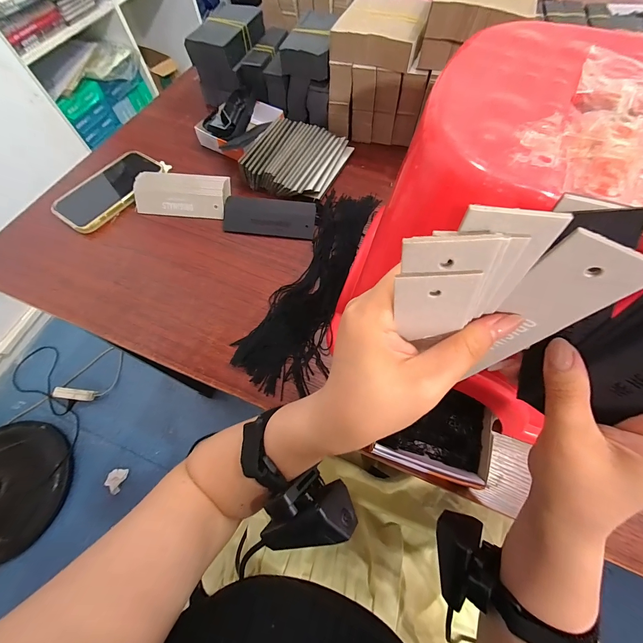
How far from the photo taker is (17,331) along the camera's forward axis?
1079mm

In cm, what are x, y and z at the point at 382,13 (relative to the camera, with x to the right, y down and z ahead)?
(8.3, -41.8, 40.7)

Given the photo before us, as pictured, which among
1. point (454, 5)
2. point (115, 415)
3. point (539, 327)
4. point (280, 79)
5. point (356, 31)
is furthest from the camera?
point (115, 415)

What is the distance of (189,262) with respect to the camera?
0.394 metres

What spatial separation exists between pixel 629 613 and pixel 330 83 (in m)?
1.359

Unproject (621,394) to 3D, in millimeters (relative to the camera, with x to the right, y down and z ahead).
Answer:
(148, 36, 148)

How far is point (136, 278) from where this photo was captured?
0.380 meters

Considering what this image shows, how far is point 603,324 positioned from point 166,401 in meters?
1.164

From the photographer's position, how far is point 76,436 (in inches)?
39.33

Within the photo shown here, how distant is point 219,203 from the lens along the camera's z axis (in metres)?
0.417

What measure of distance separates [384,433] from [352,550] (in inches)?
12.26

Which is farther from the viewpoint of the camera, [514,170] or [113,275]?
[113,275]

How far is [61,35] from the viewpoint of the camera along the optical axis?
1.064 metres

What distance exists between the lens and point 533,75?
0.611 ft

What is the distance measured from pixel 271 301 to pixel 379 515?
1.165 ft

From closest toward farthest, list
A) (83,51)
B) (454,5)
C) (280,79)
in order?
(454,5)
(280,79)
(83,51)

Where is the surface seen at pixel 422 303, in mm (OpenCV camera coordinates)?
(43, -8, 127)

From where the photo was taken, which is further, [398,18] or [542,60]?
[398,18]

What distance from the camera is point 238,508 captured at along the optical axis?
0.244m

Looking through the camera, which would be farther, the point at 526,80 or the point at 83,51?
the point at 83,51

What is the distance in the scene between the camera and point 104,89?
1187mm

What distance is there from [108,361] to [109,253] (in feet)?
2.918

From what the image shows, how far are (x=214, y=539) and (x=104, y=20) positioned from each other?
1.789m
